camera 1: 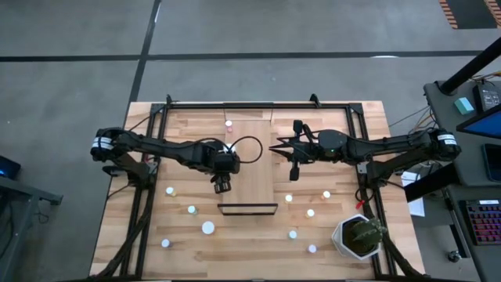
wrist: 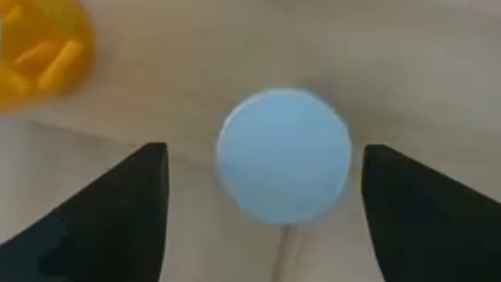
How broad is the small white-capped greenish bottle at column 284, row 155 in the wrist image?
Approximately 2.6 cm.
